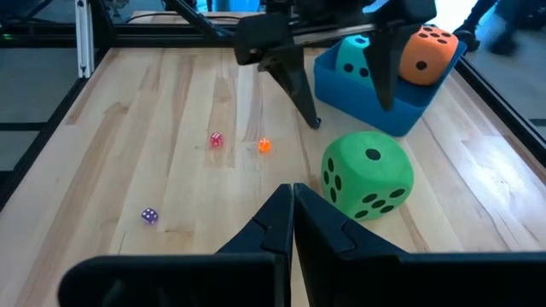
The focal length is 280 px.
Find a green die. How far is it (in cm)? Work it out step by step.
Pixel: (367, 171)
Edges: (323, 184), (411, 166)
Apparent size = √((411 − 323)² + (184 − 166)²) = 90 px
Real size ≈ 9.8 cm
Depth = focal length × real size ÷ apparent size = 280 × 9.8 ÷ 90 = 30.5 cm
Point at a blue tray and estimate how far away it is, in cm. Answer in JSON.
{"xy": [345, 94], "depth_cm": 44.2}
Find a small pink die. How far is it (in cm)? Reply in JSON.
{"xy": [217, 139], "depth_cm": 40.5}
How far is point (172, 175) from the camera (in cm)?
36.8
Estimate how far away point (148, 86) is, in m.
0.50
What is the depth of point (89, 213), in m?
0.33
